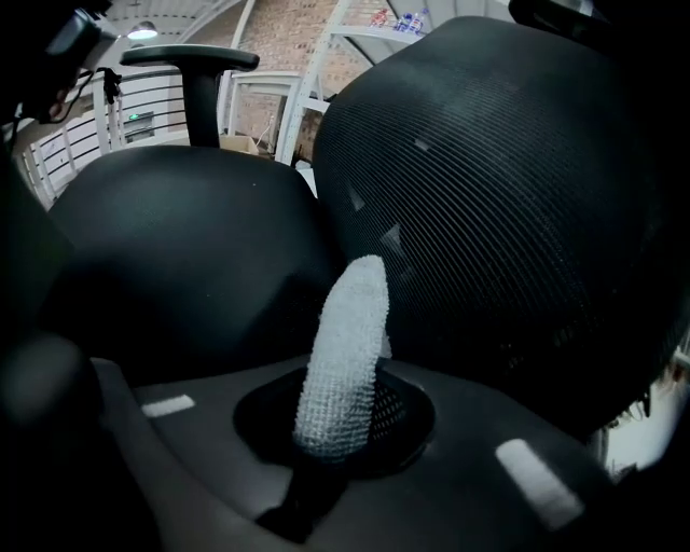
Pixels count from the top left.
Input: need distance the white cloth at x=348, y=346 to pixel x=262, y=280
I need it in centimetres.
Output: 10.3 centimeters
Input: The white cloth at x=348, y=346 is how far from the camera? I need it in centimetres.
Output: 7.0 centimeters
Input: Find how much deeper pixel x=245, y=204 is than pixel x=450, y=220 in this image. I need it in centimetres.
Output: 7.4 centimeters
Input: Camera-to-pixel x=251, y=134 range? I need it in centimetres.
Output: 158.8 centimeters
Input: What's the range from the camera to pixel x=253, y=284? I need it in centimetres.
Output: 13.1 centimeters
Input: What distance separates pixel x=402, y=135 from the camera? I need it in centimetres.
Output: 12.0 centimeters
